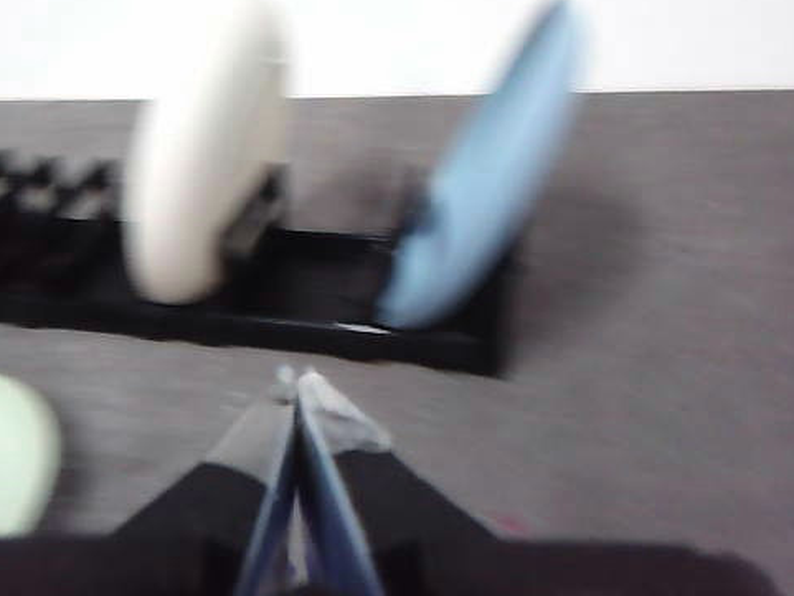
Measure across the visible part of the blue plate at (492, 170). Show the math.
Real size ≈ 17.9 cm
Edges: (401, 327), (578, 31)
Size in the image = √((578 - 401)² + (327 - 31)²) = 345 px
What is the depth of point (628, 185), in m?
0.575
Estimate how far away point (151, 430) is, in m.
0.412
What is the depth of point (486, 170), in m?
0.344
